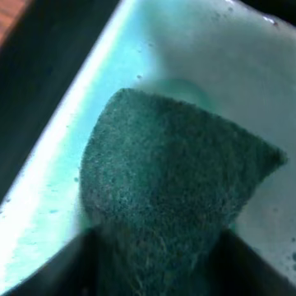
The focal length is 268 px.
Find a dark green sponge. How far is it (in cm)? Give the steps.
Position in the image: (164, 173)
Endpoints: (82, 161), (216, 238)
Apparent size = √((216 − 82)² + (238 − 161)²) = 155 px
True size ≈ 5.6 cm
Distance = focal length × true size ÷ apparent size = 268 × 5.6 ÷ 155 = 9.7 cm
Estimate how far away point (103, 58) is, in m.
0.119
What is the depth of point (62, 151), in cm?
10.9
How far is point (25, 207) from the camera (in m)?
0.104
